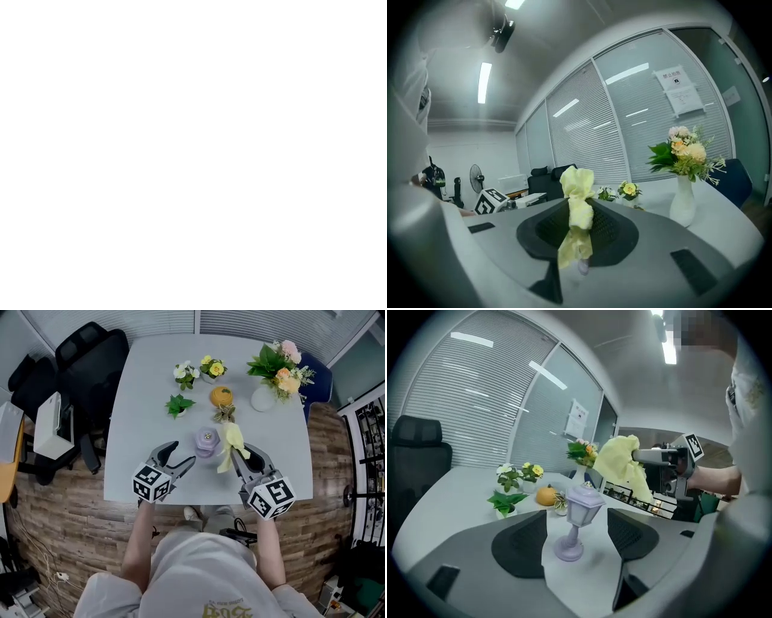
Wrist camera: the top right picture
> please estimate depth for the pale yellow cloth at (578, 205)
0.10 m.
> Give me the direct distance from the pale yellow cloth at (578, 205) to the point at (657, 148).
0.30 m.
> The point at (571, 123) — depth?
1.25 m.
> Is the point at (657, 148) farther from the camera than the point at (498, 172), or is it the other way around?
The point at (498, 172).
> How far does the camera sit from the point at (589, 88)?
1.04 m.
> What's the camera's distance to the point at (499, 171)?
2.45 m.
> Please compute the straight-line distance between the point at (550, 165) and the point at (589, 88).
1.38 m.
